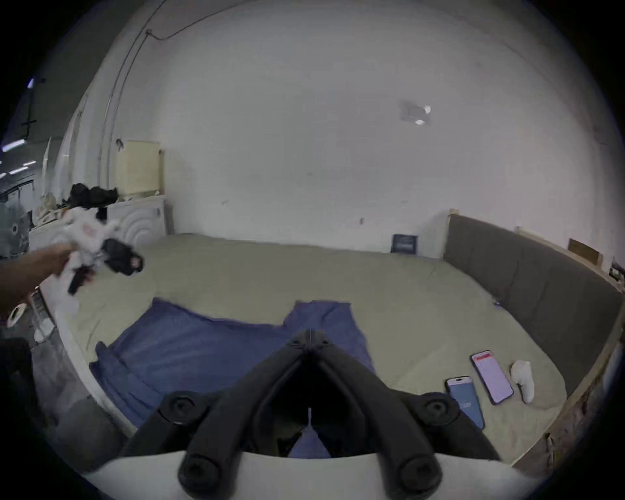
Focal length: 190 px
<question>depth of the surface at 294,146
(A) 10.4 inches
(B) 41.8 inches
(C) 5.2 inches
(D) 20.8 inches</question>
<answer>B</answer>
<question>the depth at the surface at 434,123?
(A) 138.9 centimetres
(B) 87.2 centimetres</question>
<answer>B</answer>
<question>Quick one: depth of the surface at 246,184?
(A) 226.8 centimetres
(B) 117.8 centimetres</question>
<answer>B</answer>
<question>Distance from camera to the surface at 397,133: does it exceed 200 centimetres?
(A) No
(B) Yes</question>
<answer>A</answer>
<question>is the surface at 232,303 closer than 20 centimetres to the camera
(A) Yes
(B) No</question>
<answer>B</answer>
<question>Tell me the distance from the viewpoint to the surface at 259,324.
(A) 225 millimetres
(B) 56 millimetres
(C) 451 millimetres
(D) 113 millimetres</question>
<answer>C</answer>
